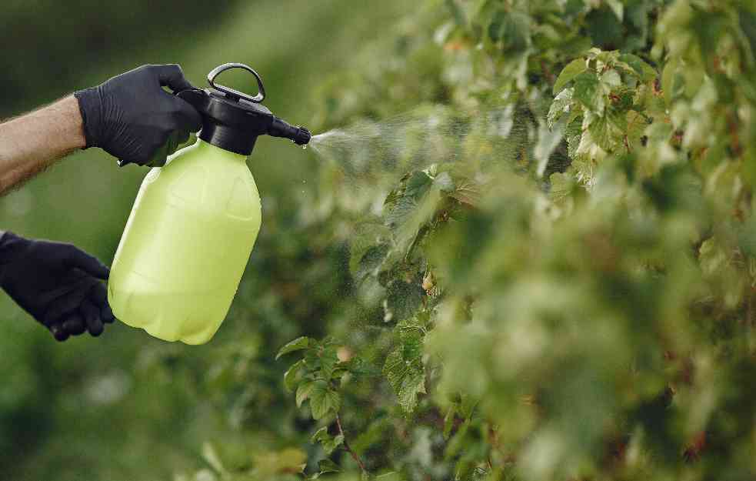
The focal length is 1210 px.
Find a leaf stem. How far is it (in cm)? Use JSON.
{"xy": [349, 446], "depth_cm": 127.8}
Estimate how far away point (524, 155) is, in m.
1.403
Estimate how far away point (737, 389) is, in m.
0.861
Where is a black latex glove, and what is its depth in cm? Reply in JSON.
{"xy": [138, 115], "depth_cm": 127.4}
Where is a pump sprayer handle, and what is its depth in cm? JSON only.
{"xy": [232, 91], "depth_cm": 126.2}
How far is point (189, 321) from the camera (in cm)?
128.5
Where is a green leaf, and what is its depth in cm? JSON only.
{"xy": [407, 367], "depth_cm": 119.0}
